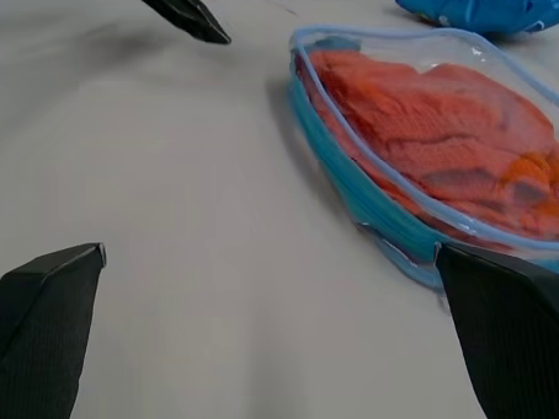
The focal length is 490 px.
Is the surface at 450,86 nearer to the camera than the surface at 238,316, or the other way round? The surface at 238,316.
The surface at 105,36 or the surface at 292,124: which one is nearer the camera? The surface at 292,124.
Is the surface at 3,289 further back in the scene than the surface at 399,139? No.
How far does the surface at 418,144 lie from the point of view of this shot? 278 millimetres.
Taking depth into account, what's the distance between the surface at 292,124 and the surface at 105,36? 212 millimetres.
